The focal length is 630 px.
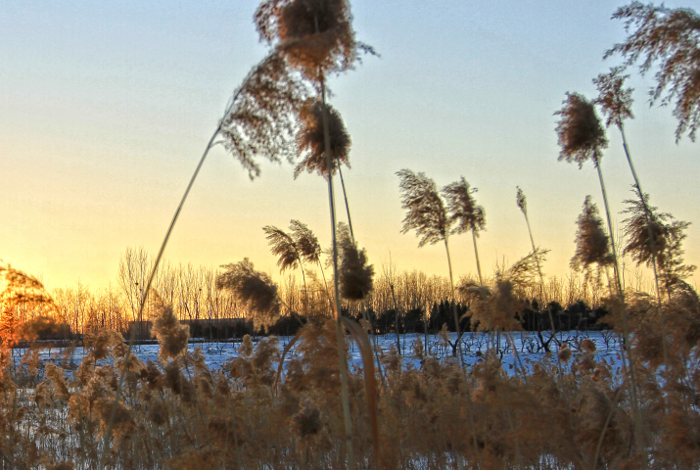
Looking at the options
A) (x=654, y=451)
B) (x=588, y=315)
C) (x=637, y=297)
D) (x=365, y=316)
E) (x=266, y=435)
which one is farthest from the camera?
(x=588, y=315)

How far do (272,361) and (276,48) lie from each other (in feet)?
10.9

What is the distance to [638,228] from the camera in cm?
334

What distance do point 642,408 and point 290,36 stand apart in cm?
292

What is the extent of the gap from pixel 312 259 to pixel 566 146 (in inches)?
56.9

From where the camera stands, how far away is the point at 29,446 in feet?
10.2

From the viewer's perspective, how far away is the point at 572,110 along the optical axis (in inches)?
118

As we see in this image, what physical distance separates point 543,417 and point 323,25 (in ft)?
4.22

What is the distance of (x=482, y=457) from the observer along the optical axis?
191 centimetres

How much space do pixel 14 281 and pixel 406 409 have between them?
128 inches

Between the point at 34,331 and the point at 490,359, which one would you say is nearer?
the point at 34,331

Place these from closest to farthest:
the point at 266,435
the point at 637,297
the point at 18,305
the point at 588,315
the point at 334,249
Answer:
the point at 334,249 → the point at 18,305 → the point at 637,297 → the point at 266,435 → the point at 588,315

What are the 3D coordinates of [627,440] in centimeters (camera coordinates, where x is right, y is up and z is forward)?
(126, -94, 298)

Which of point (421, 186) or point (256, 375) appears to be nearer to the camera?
point (421, 186)

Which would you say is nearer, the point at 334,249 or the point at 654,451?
the point at 334,249

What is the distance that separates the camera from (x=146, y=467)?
468cm

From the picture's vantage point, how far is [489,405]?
2.86m

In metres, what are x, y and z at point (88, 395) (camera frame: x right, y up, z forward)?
(-1.37, -0.84, 3.18)

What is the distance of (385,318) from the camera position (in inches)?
957

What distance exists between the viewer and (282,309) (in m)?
3.34

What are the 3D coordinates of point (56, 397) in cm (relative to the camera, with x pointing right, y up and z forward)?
(-260, -143, 536)

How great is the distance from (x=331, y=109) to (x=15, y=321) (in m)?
1.48

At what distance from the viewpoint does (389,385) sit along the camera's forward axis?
4525 mm
